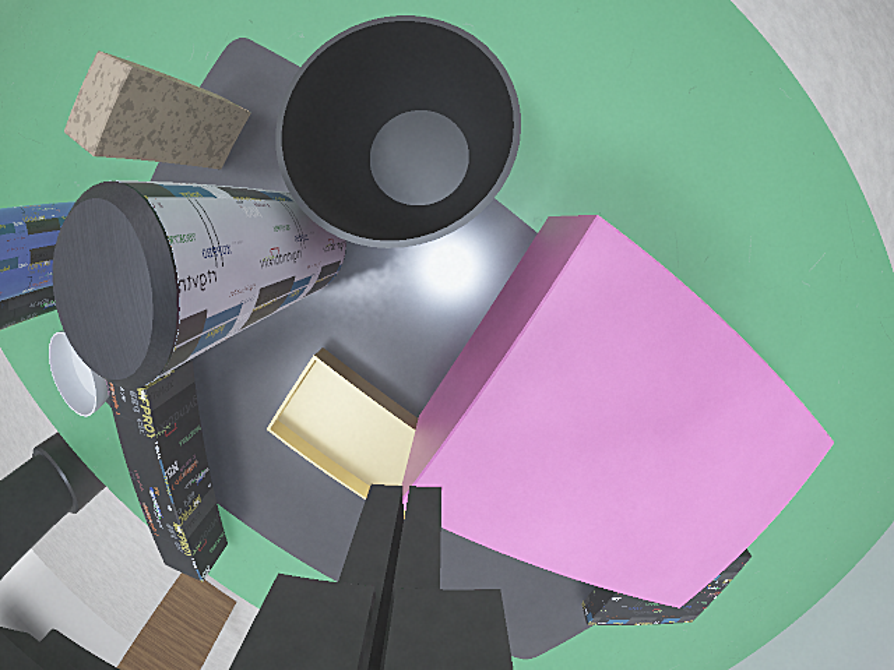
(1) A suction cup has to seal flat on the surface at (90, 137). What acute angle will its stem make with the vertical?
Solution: ~1 degree
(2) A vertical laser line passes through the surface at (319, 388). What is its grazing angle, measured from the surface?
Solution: ~90 degrees
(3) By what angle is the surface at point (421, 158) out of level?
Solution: ~0 degrees
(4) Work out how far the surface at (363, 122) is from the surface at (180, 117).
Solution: ~8.7 centimetres
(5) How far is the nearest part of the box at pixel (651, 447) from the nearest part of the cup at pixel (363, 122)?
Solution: ~2.9 centimetres
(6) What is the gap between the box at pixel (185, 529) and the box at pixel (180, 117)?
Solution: ~12.2 centimetres
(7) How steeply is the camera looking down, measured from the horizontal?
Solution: ~73 degrees
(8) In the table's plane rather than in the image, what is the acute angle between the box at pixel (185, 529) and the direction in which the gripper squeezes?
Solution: ~84 degrees
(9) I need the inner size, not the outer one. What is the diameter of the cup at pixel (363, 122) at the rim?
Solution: ~7.7 centimetres
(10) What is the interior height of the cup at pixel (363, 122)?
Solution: ~6.9 centimetres
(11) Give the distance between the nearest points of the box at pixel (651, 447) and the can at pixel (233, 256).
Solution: ~7.6 centimetres
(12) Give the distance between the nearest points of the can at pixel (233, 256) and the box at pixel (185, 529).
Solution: ~8.6 centimetres
